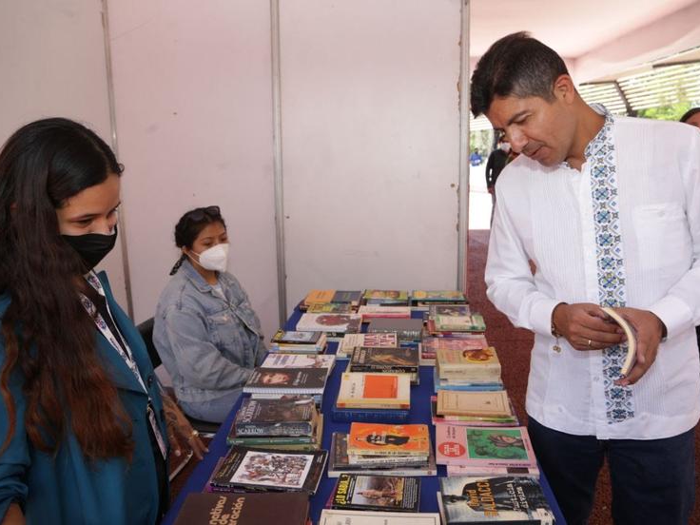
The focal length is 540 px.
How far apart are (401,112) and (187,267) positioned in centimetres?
161

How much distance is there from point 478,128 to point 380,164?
429 inches

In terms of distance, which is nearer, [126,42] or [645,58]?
[126,42]

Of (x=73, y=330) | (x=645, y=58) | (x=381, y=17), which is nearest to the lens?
(x=73, y=330)

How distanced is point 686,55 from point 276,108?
6.06 m

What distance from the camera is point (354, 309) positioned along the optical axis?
2525mm

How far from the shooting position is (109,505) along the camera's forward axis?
105 centimetres

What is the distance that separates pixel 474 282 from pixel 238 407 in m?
4.91

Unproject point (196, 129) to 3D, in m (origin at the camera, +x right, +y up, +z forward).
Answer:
(-0.94, 0.81, 3.32)

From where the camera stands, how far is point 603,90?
10430 mm

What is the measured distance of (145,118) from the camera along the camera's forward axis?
3.33m

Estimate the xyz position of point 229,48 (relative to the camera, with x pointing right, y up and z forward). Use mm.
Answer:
(-713, 1273, 3225)

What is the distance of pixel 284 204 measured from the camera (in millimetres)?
3366

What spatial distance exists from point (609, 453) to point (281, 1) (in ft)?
9.44

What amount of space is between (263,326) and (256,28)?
1823 mm

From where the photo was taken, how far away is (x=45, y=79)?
3008 millimetres

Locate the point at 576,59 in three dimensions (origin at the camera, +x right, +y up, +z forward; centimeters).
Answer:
(401, 359, 950)

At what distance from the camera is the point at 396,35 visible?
10.2ft

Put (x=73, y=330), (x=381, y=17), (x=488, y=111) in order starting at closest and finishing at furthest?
(x=73, y=330)
(x=488, y=111)
(x=381, y=17)

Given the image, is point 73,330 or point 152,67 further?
point 152,67

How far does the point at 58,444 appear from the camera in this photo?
96 centimetres

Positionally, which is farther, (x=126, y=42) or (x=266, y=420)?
(x=126, y=42)

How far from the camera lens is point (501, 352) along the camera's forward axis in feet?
13.7
